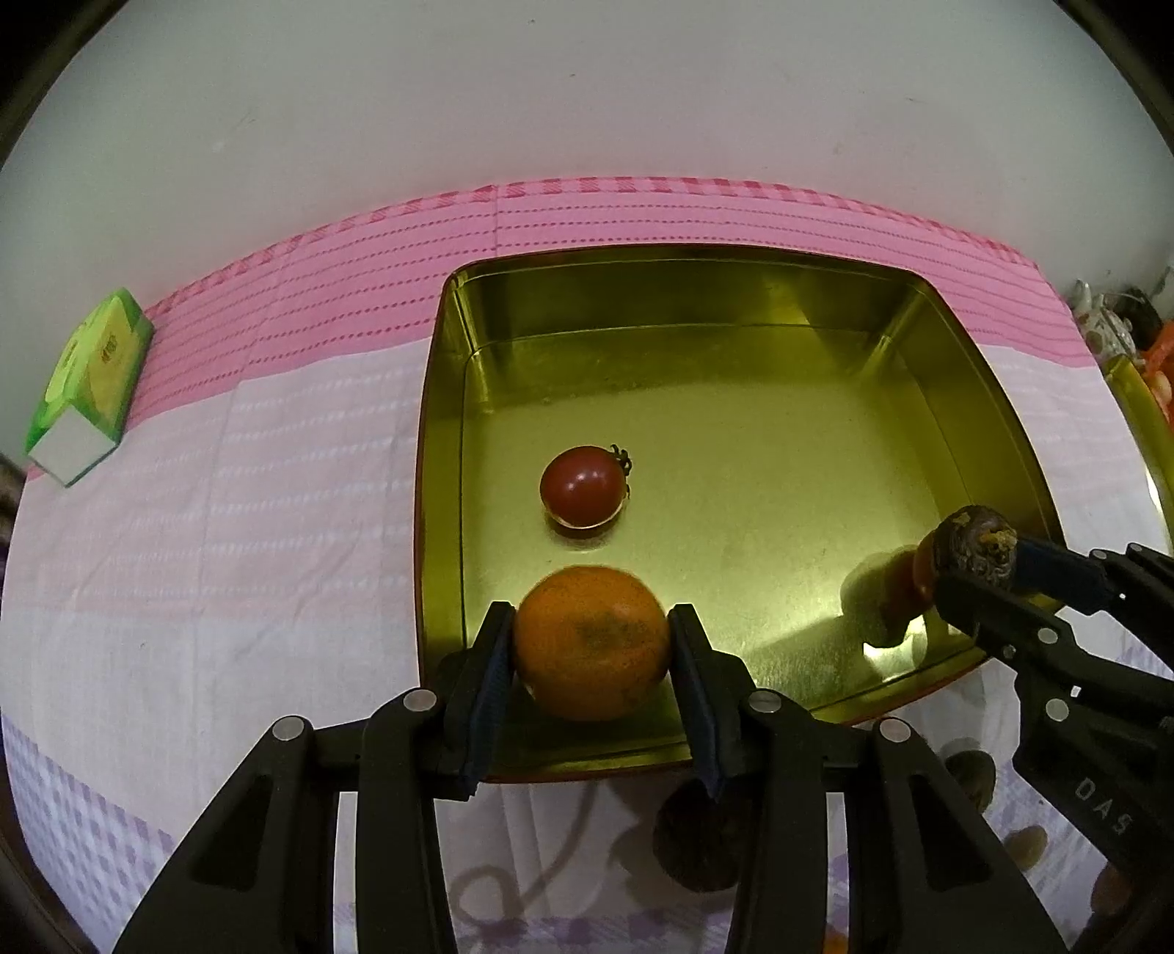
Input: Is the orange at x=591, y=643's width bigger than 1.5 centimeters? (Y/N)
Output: Y
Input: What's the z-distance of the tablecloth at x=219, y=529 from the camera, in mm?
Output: I'd say 161 millimeters.
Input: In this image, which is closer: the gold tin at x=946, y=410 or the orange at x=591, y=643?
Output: That's the orange.
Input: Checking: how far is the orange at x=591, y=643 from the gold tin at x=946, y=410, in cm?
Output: About 21.2 centimeters.
